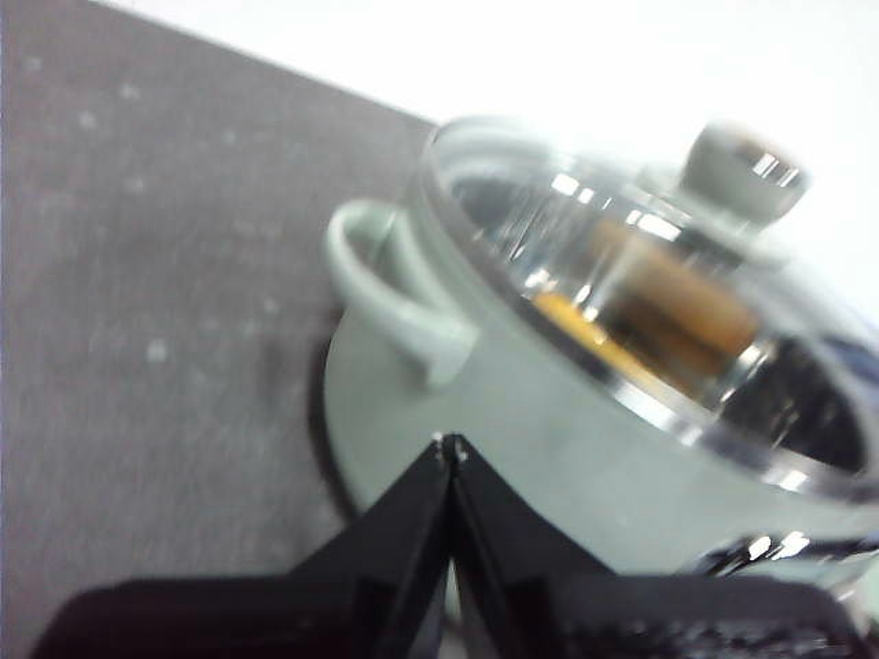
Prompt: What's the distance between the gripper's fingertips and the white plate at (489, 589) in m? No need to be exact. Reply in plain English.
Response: I can't spot any white plate.

